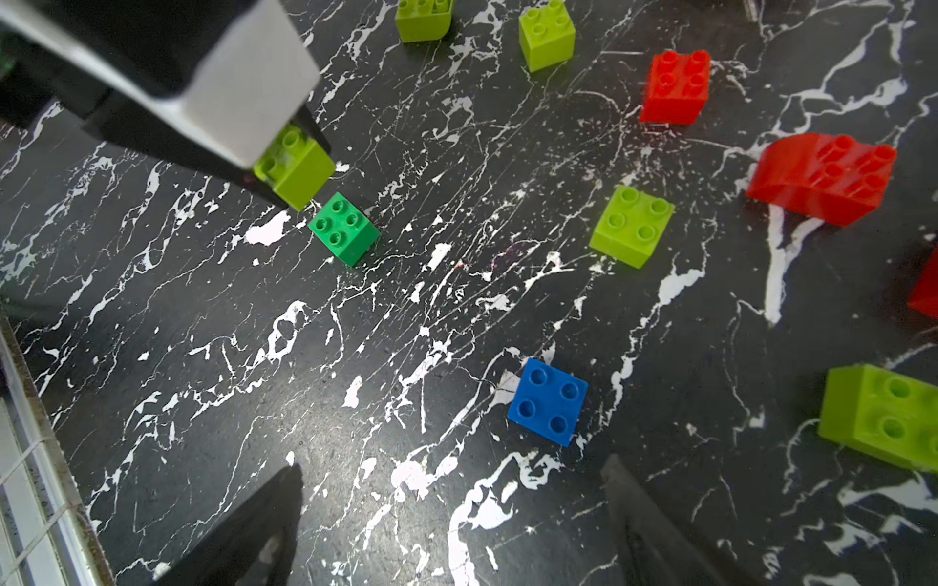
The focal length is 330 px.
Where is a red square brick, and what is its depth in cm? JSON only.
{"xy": [674, 86], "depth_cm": 19.8}
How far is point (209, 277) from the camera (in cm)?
25.9
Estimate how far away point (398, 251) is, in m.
0.229
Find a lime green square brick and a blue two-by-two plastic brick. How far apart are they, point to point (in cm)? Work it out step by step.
Lime green square brick: at (631, 223), depth ~ 18.0 cm
Blue two-by-two plastic brick: at (548, 401), depth ~ 16.6 cm
Difference in the image plane ~ 10.0 cm
Depth difference = 18.0 - 16.6 = 1.4 cm
Distance = sqrt(difference in the image plane**2 + depth difference**2) = sqrt(10.0**2 + 1.4**2) = 10.1 cm
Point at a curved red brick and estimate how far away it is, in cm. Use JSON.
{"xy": [822, 177], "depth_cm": 16.5}
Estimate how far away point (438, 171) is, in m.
0.240
